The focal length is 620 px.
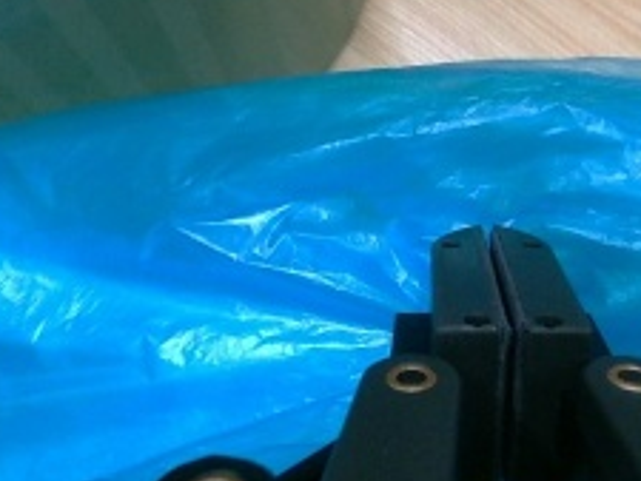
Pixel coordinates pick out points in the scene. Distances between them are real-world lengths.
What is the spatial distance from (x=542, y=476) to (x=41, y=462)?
4.49 inches

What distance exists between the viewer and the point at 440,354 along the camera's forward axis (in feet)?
0.257

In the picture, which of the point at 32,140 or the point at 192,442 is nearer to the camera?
the point at 192,442

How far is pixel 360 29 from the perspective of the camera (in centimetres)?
20.6

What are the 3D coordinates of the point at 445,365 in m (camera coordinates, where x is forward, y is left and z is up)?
(0.073, -0.015, -0.015)

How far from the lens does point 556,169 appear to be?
14.6 centimetres

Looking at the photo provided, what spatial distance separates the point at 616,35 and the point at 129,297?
0.164m

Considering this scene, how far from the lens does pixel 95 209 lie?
16.6cm

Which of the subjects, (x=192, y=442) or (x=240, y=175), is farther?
(x=240, y=175)

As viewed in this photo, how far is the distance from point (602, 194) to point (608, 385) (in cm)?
8.9

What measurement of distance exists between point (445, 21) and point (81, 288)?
136 millimetres

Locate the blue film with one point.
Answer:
(175,266)

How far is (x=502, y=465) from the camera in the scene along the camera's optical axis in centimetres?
8.1

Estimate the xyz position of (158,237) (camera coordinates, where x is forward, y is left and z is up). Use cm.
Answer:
(16.2, 3.9, 0.1)

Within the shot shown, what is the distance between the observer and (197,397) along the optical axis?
0.473 feet

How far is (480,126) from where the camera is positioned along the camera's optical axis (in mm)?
151

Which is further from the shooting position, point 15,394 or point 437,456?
point 15,394

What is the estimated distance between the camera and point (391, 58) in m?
0.199
